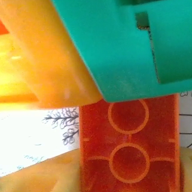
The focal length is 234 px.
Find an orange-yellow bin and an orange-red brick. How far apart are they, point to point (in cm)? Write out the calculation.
Orange-yellow bin: pixel (26, 33), depth ≈ 4.6 cm
Orange-red brick: pixel (130, 148), depth ≈ 8.0 cm
Gap in the image plane ≈ 4.0 cm
Depth gap = 8.0 − 4.6 = 3.4 cm
Total distance = √(gap in the image plane² + depth gap²) = √(4.0² + 3.4²) = 5.2 cm
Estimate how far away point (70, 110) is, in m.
0.101
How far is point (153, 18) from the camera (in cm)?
4.5
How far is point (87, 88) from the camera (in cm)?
6.0
